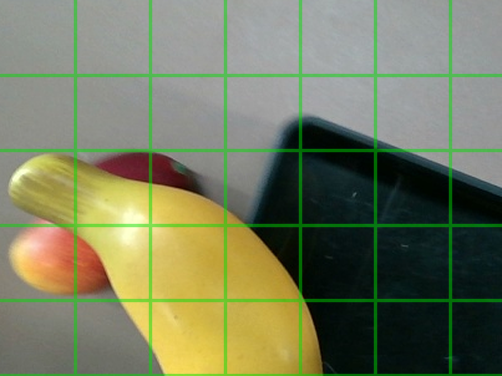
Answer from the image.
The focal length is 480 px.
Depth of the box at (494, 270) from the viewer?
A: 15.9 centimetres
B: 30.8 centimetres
B
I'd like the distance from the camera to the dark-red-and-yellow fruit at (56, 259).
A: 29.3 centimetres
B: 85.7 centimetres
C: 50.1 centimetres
A
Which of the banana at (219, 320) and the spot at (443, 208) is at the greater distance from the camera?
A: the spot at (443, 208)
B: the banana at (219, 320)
A
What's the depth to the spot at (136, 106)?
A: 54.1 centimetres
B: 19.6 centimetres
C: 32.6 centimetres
C
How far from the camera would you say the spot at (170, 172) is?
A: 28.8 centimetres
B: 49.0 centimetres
A
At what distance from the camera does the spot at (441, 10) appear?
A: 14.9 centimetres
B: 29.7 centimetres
B
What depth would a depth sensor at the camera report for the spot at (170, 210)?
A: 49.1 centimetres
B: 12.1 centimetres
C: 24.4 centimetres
B
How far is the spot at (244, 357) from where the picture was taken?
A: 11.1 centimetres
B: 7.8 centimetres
A
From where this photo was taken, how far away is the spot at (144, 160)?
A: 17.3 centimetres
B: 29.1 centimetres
B
